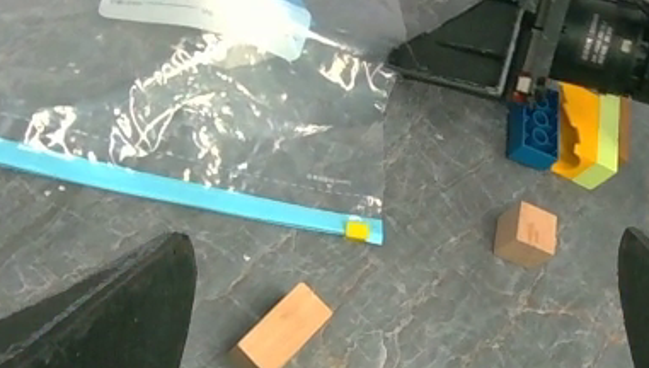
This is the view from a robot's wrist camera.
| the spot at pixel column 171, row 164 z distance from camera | 43.2 cm |
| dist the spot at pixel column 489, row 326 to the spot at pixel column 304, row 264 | 12.6 cm |
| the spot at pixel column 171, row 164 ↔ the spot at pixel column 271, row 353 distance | 12.5 cm |
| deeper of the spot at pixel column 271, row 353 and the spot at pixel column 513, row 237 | The spot at pixel column 513, row 237 |
